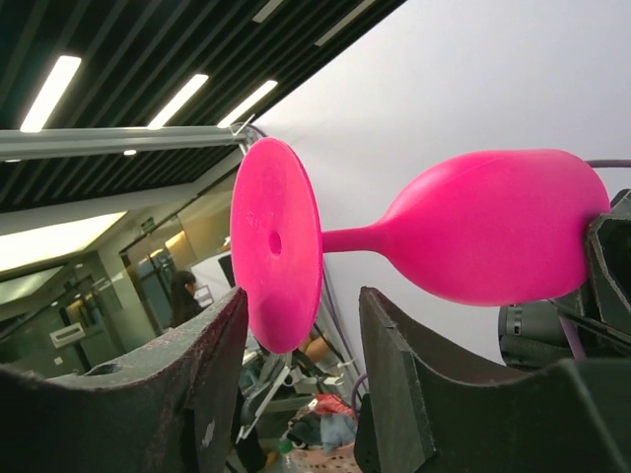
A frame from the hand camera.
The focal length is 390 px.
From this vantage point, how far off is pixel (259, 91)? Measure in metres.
3.4 m
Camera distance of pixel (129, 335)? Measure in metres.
4.8 m
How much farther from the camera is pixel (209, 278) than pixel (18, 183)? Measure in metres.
0.7 m
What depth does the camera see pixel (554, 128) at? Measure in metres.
0.6 m
